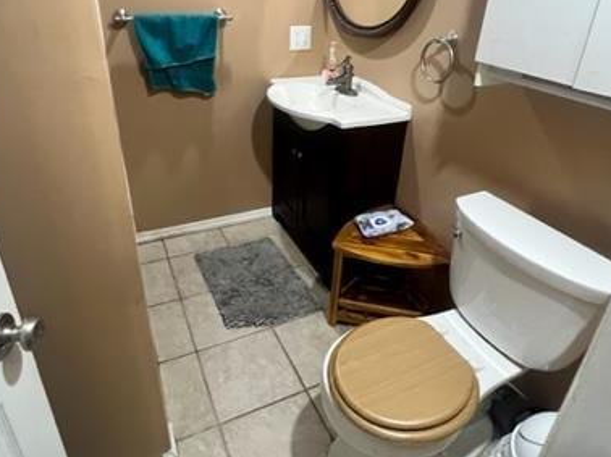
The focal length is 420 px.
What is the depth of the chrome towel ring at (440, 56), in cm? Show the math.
Endpoints: (440, 36), (439, 86)
Real size ≈ 19.7 cm
Apparent size = √((440 − 439)² + (86 − 36)²) = 50 px
Distance = focal length × real size / apparent size = 420 × 19.7 / 50 = 165.5 cm
